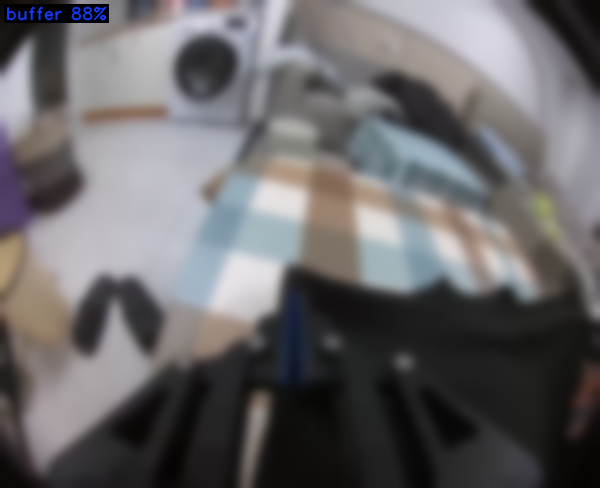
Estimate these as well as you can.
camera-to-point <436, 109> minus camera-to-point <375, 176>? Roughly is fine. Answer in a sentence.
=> Point <436, 109> sits 18 cm further back.
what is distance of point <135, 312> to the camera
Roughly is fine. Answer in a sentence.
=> It's roughly 58 cm from the lens.
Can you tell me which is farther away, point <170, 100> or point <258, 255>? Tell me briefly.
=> point <170, 100>
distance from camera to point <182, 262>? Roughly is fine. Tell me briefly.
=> Somewhere near 81 cm.
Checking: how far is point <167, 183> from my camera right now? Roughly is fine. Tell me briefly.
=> Somewhere near 110 cm.
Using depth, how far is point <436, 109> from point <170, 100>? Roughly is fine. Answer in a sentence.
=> I'd say 212 cm.
